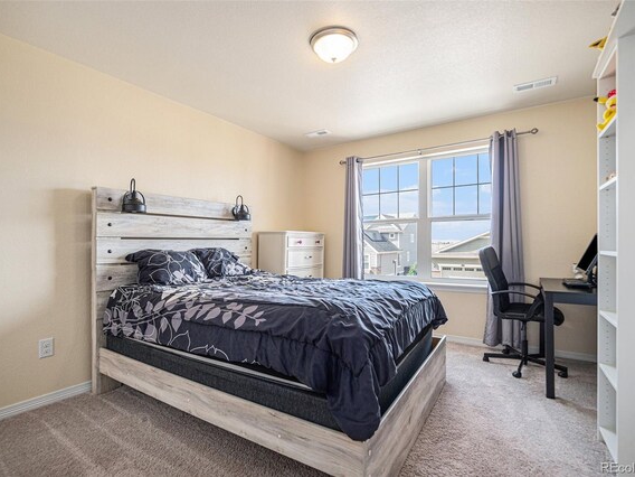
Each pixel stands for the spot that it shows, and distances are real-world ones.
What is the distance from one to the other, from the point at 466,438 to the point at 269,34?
2.78m

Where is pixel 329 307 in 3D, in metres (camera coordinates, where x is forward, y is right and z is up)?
(1.52, 0.06, -0.32)

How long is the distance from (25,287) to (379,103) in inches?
130

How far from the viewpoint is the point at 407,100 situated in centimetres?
319

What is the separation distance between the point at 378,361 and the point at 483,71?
99.3 inches

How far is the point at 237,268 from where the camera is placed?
3.14 metres

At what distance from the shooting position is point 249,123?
150 inches

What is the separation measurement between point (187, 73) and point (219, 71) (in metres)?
0.28

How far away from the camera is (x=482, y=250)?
9.58 feet

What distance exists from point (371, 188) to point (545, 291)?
258cm

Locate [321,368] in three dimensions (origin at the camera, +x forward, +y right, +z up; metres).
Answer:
(1.32, 0.02, -0.53)

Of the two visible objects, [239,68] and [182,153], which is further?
[182,153]

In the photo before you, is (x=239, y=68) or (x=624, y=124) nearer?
(x=624, y=124)

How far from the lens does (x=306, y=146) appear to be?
472cm

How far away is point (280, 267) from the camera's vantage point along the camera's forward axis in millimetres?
3909

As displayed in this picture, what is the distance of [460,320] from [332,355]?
2.89 m

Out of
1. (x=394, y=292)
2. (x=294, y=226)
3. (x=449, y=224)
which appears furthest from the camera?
(x=294, y=226)

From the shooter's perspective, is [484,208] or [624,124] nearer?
[624,124]

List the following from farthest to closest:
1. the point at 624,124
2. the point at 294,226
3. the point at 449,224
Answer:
the point at 294,226 → the point at 449,224 → the point at 624,124

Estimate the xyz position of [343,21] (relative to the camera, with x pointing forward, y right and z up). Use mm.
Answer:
(2056, 166, 1371)

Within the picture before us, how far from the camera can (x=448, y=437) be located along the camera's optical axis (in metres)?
1.87

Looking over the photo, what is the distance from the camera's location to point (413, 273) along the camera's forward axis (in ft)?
13.6

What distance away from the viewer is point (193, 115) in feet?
11.0
